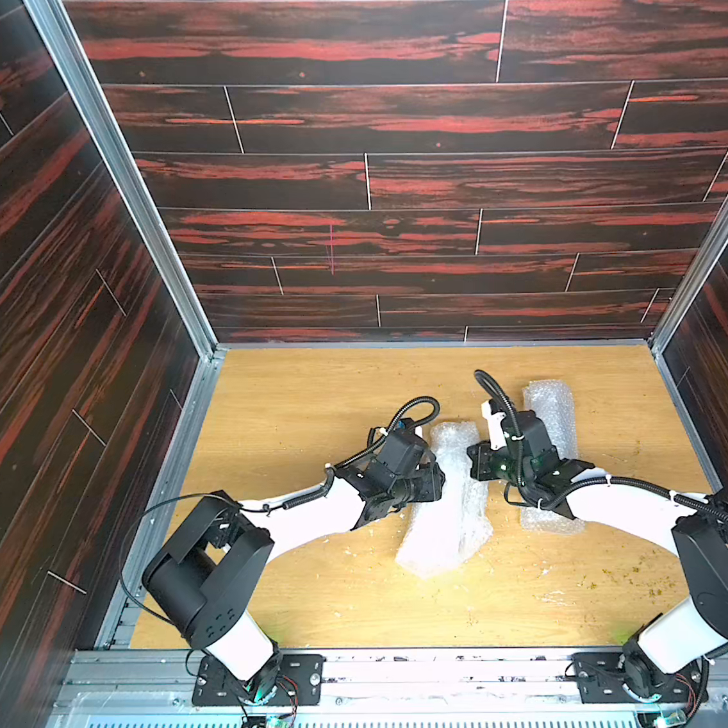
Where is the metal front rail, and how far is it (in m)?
(365, 691), 0.743 m
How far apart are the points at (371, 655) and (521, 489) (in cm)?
38.0
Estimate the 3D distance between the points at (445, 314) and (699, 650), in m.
0.831
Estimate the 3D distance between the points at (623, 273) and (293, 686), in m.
1.064
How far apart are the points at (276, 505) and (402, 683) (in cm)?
44.1
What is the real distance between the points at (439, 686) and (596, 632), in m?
0.283
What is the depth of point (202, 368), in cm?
124.1
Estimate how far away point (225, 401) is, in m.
1.098
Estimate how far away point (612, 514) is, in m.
0.585
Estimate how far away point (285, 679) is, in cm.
74.5
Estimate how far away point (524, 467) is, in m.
0.710
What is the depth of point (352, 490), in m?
0.632
